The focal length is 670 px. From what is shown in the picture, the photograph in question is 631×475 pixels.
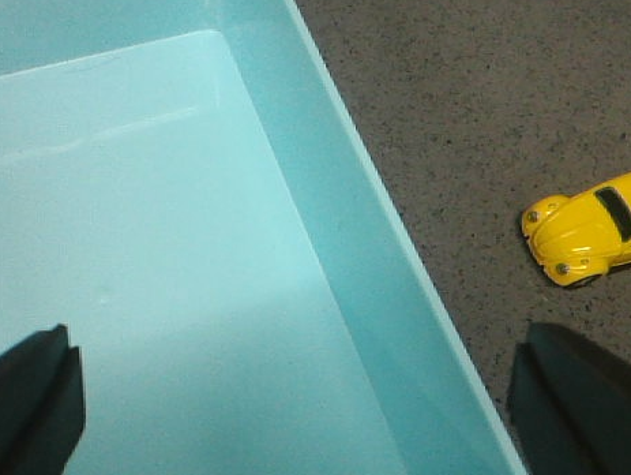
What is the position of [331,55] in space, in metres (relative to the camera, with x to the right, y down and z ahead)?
(0.010, -0.113, 0.413)

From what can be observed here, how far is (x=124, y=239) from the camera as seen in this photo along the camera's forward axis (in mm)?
345

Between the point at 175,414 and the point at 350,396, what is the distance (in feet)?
0.27

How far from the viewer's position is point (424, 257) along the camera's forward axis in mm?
359

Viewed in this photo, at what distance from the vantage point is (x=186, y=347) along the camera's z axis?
0.32 m

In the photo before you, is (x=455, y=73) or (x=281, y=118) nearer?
(x=281, y=118)

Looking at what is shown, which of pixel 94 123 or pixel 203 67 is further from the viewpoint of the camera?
pixel 203 67

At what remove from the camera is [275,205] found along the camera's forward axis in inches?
14.27

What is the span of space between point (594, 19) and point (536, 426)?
41.5 cm

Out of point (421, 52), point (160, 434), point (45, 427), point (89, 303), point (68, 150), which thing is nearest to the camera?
point (45, 427)

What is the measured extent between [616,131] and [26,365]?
395mm

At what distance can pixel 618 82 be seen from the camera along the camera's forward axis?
0.42 m

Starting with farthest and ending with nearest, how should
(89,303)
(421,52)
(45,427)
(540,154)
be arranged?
(421,52)
(540,154)
(89,303)
(45,427)

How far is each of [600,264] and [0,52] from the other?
33.9 cm

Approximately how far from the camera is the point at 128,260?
341 millimetres

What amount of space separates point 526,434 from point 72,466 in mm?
247

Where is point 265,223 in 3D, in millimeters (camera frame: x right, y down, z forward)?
(-27, -8, 357)

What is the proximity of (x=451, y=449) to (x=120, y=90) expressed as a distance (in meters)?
0.27

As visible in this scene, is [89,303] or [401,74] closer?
[89,303]

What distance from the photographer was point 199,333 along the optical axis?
328mm

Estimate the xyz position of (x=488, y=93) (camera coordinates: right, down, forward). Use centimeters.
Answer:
(10.6, -8.8, 41.1)

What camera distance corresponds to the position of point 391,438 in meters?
0.31

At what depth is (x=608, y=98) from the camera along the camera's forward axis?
1.372 ft
